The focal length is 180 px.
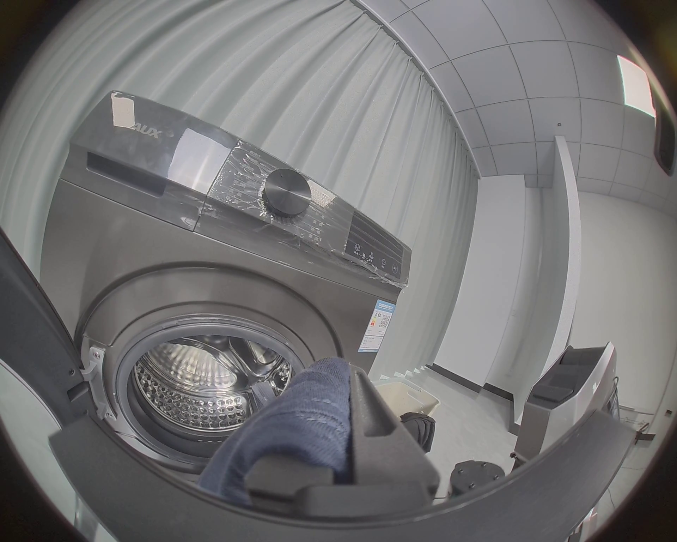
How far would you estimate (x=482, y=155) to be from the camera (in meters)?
1.875

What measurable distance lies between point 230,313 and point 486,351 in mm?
2507

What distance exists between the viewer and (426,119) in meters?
1.254

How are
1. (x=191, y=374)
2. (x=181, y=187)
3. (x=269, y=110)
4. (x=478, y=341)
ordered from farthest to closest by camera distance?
1. (x=478, y=341)
2. (x=269, y=110)
3. (x=191, y=374)
4. (x=181, y=187)

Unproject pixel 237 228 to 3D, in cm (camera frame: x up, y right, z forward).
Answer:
(4.6, -11.2, 18.5)

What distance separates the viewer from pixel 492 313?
1723mm

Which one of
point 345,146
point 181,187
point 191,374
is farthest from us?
point 345,146

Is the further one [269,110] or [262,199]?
[269,110]

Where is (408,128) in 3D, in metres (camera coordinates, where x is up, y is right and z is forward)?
(1.066, 0.527, 1.115)

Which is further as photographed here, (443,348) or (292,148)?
(443,348)

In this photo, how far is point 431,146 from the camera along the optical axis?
131.9cm

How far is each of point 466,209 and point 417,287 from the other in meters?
1.419

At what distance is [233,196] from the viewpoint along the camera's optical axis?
0.563ft

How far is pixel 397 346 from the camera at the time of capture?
144.9cm

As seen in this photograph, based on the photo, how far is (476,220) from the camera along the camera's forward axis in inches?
84.37

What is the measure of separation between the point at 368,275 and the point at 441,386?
2061 mm

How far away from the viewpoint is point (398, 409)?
2.517 feet

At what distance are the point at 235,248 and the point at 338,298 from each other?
166 mm

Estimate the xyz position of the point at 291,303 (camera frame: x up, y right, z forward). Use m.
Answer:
(-0.046, -0.066, 0.248)

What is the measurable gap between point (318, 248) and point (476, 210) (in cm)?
293.1

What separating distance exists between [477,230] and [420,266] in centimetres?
151.8

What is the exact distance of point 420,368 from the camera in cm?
188.7
